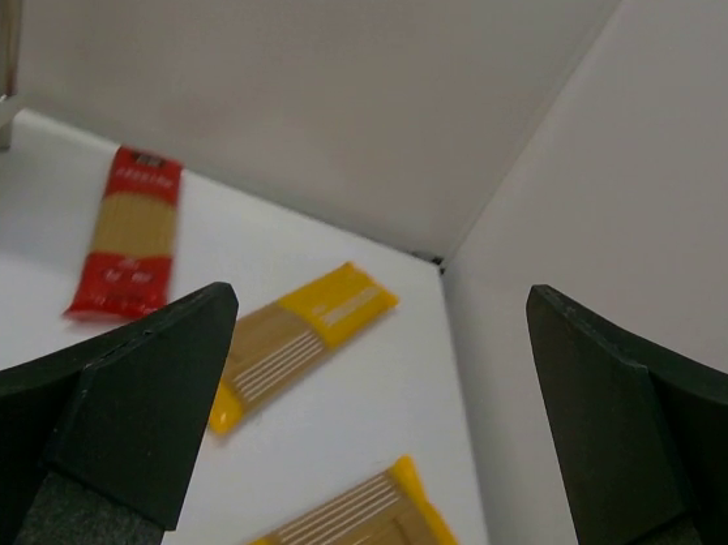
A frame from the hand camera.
Counting objects from the left edge of the photo, would the red pack @ x=124, y=278 be counted before the yellow pack @ x=285, y=339?
yes

After rotating the frame by 180°, which direction from the yellow pack @ x=285, y=339, left or right, would you look to find the red pack @ x=124, y=278?
right

